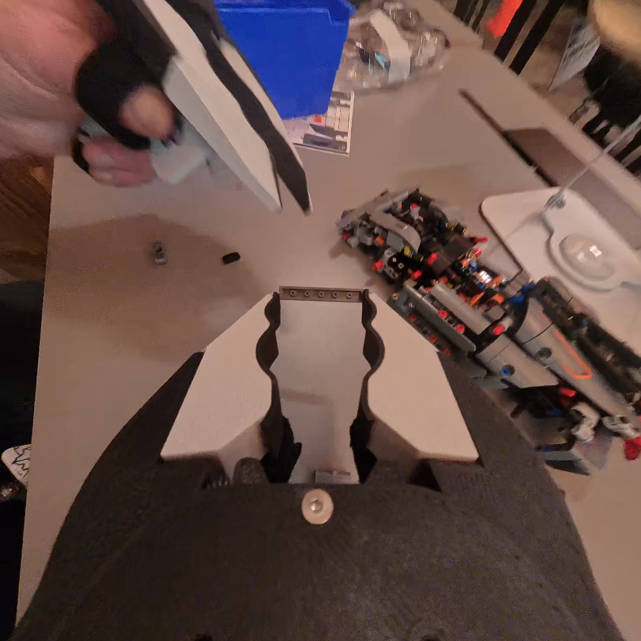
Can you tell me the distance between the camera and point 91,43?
0.116m

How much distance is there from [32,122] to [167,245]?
0.113 m

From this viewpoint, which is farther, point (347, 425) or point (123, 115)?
point (347, 425)

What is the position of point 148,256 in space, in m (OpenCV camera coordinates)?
(-0.152, -0.056, 0.237)

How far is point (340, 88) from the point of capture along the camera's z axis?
0.404 metres

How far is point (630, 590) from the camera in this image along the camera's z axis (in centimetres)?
17.7

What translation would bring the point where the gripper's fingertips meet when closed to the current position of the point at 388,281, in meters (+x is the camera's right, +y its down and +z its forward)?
(0.066, -0.023, 0.110)

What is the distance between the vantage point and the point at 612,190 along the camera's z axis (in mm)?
394

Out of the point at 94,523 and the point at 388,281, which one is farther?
the point at 388,281

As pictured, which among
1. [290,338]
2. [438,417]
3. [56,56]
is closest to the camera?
[438,417]

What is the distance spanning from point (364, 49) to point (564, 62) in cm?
249.5

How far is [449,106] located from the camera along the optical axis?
43.8 centimetres

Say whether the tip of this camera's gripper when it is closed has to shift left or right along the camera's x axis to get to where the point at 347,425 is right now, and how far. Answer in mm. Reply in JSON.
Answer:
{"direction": "right", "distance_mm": 20}

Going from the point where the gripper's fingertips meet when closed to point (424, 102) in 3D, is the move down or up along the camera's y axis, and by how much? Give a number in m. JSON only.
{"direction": "up", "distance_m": 0.335}

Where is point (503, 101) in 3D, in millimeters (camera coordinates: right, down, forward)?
(323, -384, 473)

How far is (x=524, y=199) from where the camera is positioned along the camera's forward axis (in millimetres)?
349

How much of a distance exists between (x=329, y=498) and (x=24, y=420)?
253 millimetres

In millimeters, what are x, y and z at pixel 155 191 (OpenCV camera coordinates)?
(-167, -131, 272)

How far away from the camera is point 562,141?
1.442ft

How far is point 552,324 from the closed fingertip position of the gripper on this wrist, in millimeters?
166

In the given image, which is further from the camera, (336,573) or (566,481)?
(566,481)

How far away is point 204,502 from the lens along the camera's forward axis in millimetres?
50

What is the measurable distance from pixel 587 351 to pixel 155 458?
252 millimetres

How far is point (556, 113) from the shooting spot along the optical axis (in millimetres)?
482

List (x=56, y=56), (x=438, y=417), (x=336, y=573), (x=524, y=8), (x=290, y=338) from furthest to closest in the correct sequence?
1. (x=524, y=8)
2. (x=290, y=338)
3. (x=56, y=56)
4. (x=438, y=417)
5. (x=336, y=573)

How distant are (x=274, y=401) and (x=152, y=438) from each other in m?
0.030

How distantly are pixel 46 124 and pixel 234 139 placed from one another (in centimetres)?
10.9
